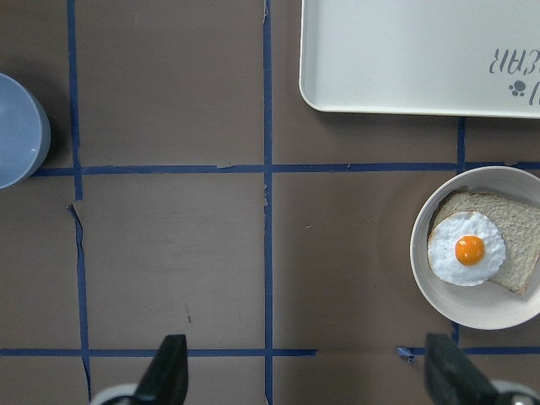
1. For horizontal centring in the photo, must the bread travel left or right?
left
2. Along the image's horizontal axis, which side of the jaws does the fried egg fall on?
right
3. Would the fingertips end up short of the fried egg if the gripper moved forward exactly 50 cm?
no
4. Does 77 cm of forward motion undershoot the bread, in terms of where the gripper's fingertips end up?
no
